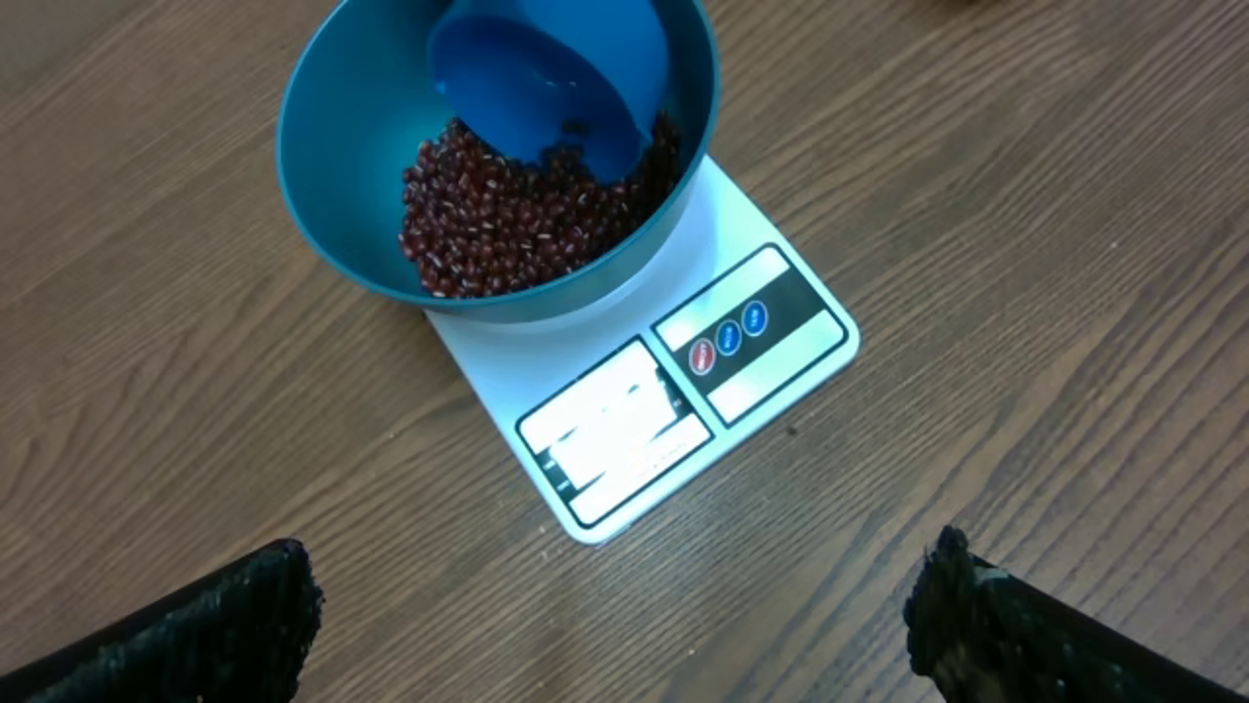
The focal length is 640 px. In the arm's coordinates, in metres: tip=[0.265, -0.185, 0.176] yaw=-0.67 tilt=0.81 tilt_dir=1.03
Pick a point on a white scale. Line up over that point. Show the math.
White scale: at (627, 387)
Spot straight below the gripper: (681, 582)
Offset right in the picture ≈ -0.021 m
Offset up in the picture ≈ 0.079 m
Picture right, in the arm's axes = (cos(yaw), sin(yaw)) = (cos(-0.67), sin(-0.67)) = (0.784, -0.621)
Picture up, in the arm's axes = (-sin(yaw), cos(yaw)) = (0.621, 0.784)
Move = offset right × picture right + offset up × picture up = -0.021 × (0.784, -0.621) + 0.079 × (0.621, 0.784) = (0.033, 0.075) m
Goal = tip + move = (0.265, -0.185) + (0.033, 0.075) = (0.298, -0.110) m
Length of the move = √(0.033² + 0.075²) = 0.082 m
Already lined up (within 0.02 m)? 0.082 ≥ 0.02, so no
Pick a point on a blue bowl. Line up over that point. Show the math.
Blue bowl: at (362, 104)
Spot straight below the gripper: (681, 582)
Offset right in the picture ≈ -0.128 m
Offset up in the picture ≈ 0.191 m
Picture right, in the arm's axes = (cos(yaw), sin(yaw)) = (cos(-0.67), sin(-0.67)) = (0.784, -0.621)
Picture up, in the arm's axes = (-sin(yaw), cos(yaw)) = (0.621, 0.784)
Move = offset right × picture right + offset up × picture up = -0.128 × (0.784, -0.621) + 0.191 × (0.621, 0.784) = (0.018, 0.229) m
Goal = tip + move = (0.265, -0.185) + (0.018, 0.229) = (0.283, 0.044) m
Length of the move = √(0.018² + 0.229²) = 0.230 m
Already lined up (within 0.02 m)? 0.230 ≥ 0.02, so no
